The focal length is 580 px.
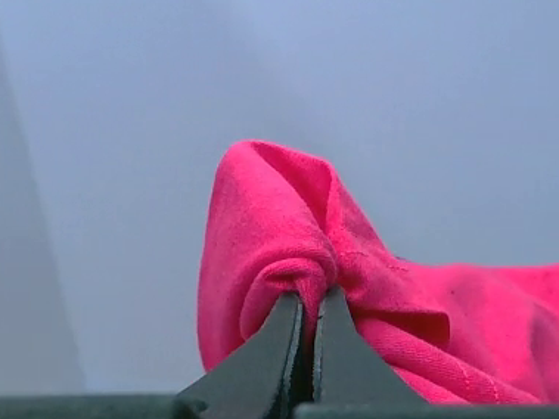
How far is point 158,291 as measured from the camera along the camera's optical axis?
3.217 feet

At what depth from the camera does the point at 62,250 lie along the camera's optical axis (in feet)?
3.260

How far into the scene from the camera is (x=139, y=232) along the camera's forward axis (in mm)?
947

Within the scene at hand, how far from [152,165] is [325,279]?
0.794 metres

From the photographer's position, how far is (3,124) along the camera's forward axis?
90.9 cm

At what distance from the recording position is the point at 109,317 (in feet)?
3.354

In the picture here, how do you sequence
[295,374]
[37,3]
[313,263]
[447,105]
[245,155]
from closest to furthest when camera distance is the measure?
[295,374]
[313,263]
[245,155]
[447,105]
[37,3]

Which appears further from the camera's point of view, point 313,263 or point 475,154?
point 475,154

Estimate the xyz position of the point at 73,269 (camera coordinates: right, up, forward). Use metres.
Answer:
(-0.343, -0.101, 1.003)

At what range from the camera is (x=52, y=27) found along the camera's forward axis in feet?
2.816

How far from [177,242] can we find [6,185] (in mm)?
268

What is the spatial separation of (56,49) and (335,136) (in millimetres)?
421

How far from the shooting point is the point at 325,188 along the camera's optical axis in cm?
17.3

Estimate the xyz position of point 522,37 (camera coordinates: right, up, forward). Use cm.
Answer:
(31.7, 22.4, 72.7)

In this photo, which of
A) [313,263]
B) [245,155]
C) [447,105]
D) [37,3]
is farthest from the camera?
[37,3]

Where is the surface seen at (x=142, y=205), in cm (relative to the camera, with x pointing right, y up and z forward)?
(-21.2, 0.5, 92.9)

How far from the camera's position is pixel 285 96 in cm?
81.5

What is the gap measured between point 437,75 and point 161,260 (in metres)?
0.517

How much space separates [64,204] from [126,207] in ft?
0.346

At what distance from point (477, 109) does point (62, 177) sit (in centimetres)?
63.8

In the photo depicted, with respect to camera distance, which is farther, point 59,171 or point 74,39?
point 59,171

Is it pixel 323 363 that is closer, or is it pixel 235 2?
pixel 323 363

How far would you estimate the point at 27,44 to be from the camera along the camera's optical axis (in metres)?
0.877
